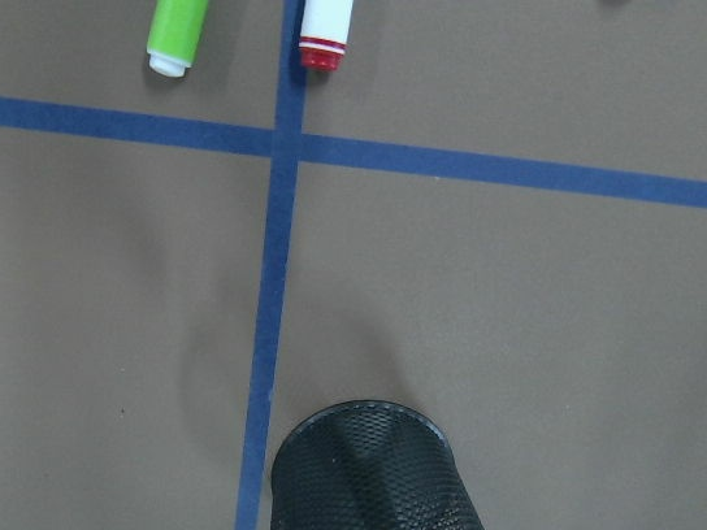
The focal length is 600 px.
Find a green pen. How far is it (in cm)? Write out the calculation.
Pixel: (177, 18)
Opposite edges: (151, 29), (198, 40)
Size in pixels = √((198 - 151)² + (40 - 29)²) = 48 px
Actual size ≈ 1.5 cm
Distance = focal length · actual size / size in pixels = 600 · 1.5 / 48 = 18.8 cm
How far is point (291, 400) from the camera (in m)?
0.256
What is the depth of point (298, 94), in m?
0.215
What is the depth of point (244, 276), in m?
0.237
